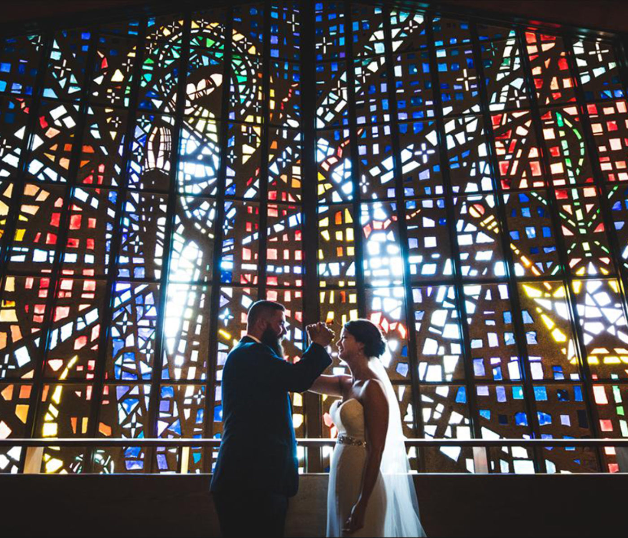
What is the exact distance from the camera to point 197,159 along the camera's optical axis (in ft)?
17.9

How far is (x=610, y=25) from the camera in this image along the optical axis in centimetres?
552

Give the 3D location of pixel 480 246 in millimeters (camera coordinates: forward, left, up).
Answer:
(5133, -1552, 211)

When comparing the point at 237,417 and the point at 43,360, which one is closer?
the point at 237,417

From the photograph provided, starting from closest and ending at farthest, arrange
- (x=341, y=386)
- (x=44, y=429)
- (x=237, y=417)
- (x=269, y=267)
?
1. (x=237, y=417)
2. (x=341, y=386)
3. (x=44, y=429)
4. (x=269, y=267)

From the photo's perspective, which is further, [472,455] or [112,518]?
[472,455]

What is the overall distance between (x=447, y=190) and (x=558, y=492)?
2.88m

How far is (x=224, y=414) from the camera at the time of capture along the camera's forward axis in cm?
232

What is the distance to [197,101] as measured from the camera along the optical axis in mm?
5695

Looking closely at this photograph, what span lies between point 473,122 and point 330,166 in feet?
4.99

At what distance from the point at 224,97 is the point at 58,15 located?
173 cm

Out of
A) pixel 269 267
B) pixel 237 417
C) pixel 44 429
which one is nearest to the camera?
pixel 237 417

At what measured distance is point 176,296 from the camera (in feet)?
16.1

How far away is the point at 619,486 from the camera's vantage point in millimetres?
3428

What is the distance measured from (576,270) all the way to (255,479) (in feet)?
12.9

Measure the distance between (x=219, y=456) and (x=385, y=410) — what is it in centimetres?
75

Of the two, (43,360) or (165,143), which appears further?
(165,143)

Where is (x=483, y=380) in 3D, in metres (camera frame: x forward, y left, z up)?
(4.67, -1.44, -0.95)

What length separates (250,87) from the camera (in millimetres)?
5832

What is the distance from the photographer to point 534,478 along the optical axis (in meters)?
3.44

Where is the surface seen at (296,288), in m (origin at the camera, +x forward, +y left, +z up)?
(5.07, 0.16, -0.18)

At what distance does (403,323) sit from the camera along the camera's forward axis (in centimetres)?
491

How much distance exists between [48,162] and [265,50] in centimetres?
253
